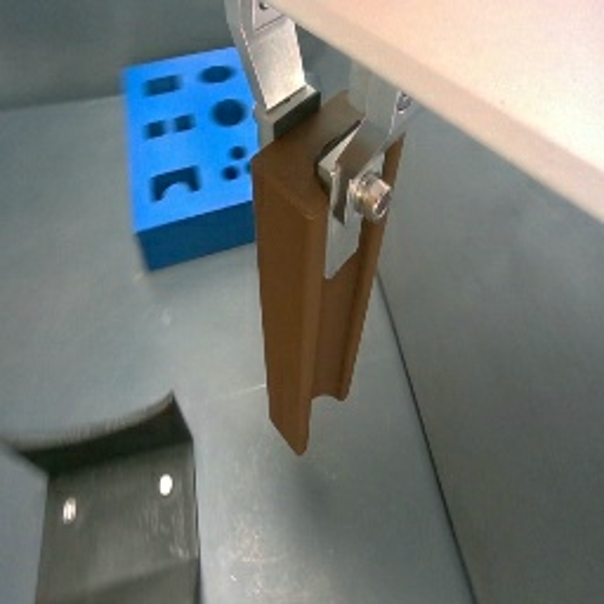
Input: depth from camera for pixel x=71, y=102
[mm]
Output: 531 mm
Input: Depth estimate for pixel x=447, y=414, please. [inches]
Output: 12.6 in
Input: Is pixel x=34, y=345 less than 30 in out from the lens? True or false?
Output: true
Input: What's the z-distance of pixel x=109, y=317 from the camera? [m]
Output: 0.380 m
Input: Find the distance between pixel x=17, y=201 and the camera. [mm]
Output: 446 mm
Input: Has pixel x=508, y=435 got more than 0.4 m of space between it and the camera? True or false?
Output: false
